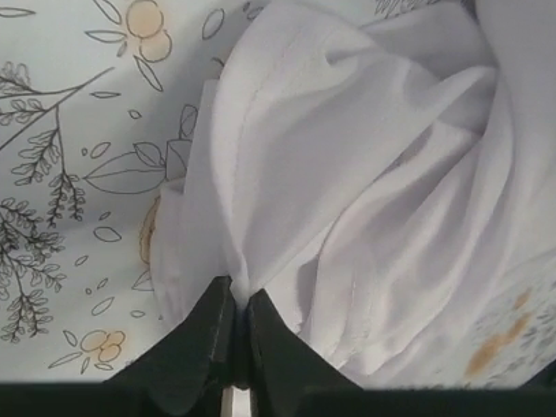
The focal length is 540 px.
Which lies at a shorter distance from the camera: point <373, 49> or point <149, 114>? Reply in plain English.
Point <149, 114> sits closer.
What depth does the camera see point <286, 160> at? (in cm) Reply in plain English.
It's roughly 17.5 centimetres from the lens.
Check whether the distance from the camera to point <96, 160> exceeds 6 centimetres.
yes
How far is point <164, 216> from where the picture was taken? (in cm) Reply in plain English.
Somewhere near 17.2 centimetres.
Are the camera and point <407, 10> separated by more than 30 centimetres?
no
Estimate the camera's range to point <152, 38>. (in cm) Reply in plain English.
14.5 centimetres, roughly.
